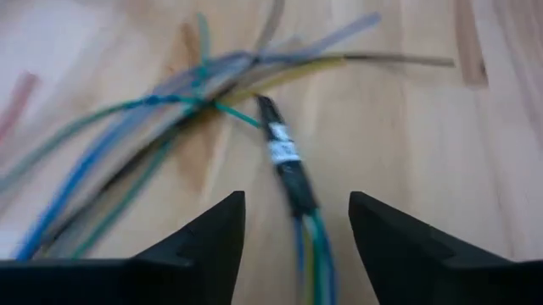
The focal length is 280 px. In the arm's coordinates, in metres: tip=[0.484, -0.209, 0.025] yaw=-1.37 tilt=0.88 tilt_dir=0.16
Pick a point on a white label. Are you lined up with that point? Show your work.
White label: pixel (282, 148)
Spot straight below the gripper: (295, 215)
Offset right in the picture ≈ -0.006 m
Offset up in the picture ≈ 0.030 m
Picture right, in the arm's axes = (cos(yaw), sin(yaw)) = (cos(-1.37), sin(-1.37)) = (0.199, -0.980)
Picture up, in the arm's axes = (-sin(yaw), cos(yaw)) = (0.980, 0.199)
Move = offset right × picture right + offset up × picture up = -0.006 × (0.199, -0.980) + 0.030 × (0.980, 0.199) = (0.028, 0.012) m
Goal = tip + move = (0.484, -0.209) + (0.028, 0.012) = (0.512, -0.197) m
Length of the move = √(0.028² + 0.012²) = 0.030 m
Lined up (within 0.02 m)? 0.030 ≥ 0.02, so no
